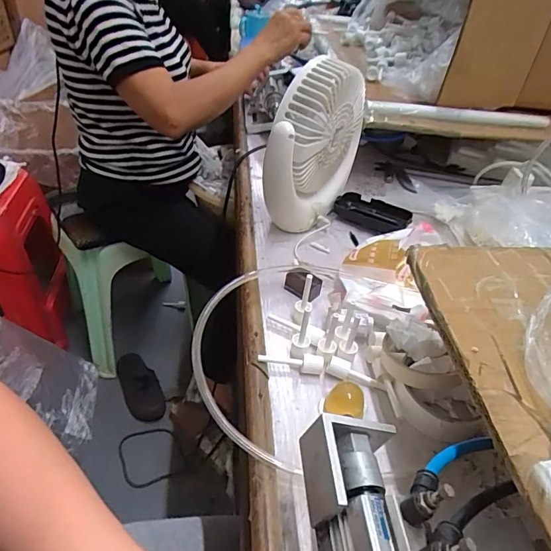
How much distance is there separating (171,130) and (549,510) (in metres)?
0.669

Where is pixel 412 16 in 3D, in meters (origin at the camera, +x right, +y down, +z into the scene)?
(0.350, -0.664, 1.130)

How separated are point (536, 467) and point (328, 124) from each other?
0.420 meters

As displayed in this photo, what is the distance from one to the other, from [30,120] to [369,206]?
53.15 inches

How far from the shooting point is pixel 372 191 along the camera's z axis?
752mm

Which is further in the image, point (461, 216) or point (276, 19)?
point (276, 19)

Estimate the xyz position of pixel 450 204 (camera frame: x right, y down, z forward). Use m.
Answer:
(0.261, -0.106, 0.658)

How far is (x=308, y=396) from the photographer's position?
42.3cm

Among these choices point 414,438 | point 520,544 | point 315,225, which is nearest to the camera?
point 520,544

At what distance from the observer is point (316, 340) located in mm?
455

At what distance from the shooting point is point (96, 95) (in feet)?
2.707

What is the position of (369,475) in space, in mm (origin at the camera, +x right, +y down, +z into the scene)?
(61, 130, 287)

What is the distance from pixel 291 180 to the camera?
0.541 metres

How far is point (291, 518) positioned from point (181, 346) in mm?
1118

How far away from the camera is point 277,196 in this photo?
586 mm

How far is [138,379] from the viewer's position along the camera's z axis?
1198 mm

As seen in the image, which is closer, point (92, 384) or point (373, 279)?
point (373, 279)

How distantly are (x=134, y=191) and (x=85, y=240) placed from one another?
183 millimetres

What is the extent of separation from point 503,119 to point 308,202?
36.6 cm

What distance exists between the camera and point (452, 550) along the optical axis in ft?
0.734

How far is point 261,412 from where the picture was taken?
39.3 centimetres

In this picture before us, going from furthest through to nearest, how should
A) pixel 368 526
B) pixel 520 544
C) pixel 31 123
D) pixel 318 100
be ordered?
pixel 31 123, pixel 318 100, pixel 520 544, pixel 368 526
